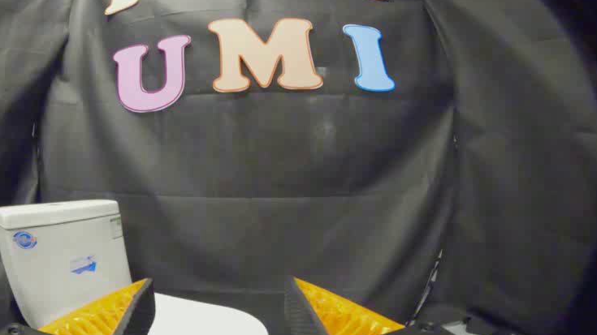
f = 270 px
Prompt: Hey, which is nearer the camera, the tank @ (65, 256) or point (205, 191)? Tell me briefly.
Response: the tank @ (65, 256)

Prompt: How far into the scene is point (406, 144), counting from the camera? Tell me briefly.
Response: It's 90.3 cm away.

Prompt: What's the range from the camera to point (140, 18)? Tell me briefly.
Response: Close to 71.9 cm.

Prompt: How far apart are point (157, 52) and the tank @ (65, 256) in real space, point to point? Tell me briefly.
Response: 78.5 cm

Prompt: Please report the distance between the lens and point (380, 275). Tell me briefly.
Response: 85.4 cm from the camera.

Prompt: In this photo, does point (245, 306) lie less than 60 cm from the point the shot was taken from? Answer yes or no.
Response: no

